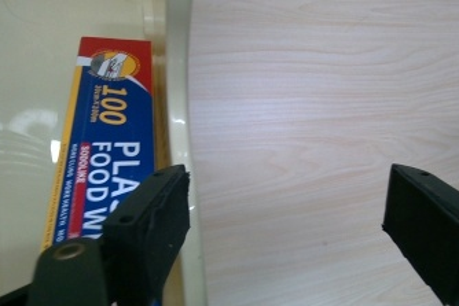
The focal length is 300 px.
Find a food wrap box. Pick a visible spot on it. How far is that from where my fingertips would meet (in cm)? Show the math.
Where the fingertips would meet: pixel (285, 181), depth ~ 11.2 cm
Food wrap box: pixel (105, 163), depth ~ 16.8 cm
Ahead = object depth - fingertip depth = 16.8 - 11.2 = 5.6 cm
Right of the fingertips ~ -9.7 cm
Down from the fingertips ~ -0.7 cm
Total distance = sqrt(ahead**2 + right**2 + down**2) = sqrt(5.6**2 + (-9.7)**2 + (-0.7)**2) = 11.2 cm
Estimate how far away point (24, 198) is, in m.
0.242
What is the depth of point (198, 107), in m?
0.295
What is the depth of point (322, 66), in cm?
34.1
